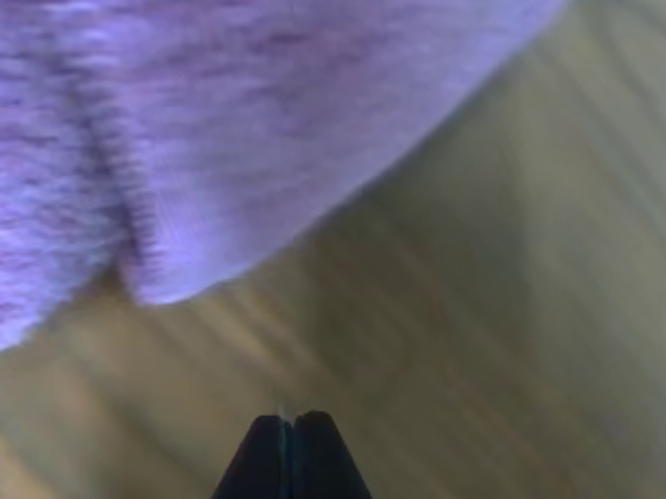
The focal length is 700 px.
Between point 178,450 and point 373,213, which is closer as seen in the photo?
point 178,450

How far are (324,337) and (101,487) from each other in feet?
0.190

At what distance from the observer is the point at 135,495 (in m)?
0.138

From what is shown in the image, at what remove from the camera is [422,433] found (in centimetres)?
17.3

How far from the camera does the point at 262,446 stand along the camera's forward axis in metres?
0.082

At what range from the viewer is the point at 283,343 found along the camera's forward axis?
6.23 inches

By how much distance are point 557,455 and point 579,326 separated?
0.036 m

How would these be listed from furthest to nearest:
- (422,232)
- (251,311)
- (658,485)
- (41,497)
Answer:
(658,485)
(422,232)
(251,311)
(41,497)

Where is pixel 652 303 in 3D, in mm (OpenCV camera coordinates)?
(98, 16, 221)

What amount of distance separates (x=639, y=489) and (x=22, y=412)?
168 millimetres

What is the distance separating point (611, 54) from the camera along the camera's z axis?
0.756ft

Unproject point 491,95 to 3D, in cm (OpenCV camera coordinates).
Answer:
(4.5, -4.5, 20.1)

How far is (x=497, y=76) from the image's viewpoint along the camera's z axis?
8.01 inches

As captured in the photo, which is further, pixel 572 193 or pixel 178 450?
pixel 572 193

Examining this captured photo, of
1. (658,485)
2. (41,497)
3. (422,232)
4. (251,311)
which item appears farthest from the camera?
(658,485)

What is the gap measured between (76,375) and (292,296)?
0.051m

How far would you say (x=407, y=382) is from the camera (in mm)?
173

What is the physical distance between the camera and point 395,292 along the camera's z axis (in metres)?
0.175

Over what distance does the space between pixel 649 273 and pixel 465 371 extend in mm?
80

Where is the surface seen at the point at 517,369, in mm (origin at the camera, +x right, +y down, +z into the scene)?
(49, 32, 190)

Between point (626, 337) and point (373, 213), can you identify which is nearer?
point (373, 213)

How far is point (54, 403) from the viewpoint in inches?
5.22

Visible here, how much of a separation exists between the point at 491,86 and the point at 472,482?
0.108 m
